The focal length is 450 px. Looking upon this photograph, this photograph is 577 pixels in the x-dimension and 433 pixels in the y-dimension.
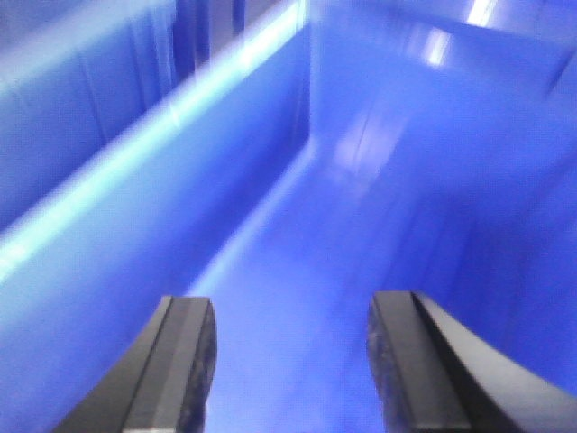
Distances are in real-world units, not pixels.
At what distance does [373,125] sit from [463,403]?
43.7 cm

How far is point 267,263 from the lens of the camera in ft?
1.540

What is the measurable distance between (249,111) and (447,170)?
0.732 feet

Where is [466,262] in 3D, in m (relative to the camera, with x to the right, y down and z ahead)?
(0.198, 0.073, 0.503)

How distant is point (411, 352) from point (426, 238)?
0.452m

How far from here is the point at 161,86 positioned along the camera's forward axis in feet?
1.660

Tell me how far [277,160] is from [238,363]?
0.806 feet

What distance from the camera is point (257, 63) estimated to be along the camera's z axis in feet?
1.320

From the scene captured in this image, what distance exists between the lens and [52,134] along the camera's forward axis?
15.64 inches

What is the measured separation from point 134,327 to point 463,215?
36.3cm

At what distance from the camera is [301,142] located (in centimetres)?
55.2

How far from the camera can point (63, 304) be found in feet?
0.959

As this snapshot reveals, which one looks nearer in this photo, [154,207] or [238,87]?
[154,207]

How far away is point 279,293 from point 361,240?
120 millimetres

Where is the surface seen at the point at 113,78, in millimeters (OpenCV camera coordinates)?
(-175, -119, 444)

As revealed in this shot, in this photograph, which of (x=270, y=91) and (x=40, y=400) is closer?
(x=40, y=400)

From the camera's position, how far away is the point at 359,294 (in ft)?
1.501

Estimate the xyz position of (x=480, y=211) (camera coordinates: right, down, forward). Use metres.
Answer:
(0.208, 0.015, 0.491)

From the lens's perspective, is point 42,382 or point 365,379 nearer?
point 42,382

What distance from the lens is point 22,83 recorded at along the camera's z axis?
383 millimetres

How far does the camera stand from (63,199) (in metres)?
0.268

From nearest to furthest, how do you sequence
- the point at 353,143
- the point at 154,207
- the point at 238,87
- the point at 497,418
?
1. the point at 497,418
2. the point at 154,207
3. the point at 238,87
4. the point at 353,143

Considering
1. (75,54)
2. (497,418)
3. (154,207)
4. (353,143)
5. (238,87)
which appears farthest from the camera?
(353,143)
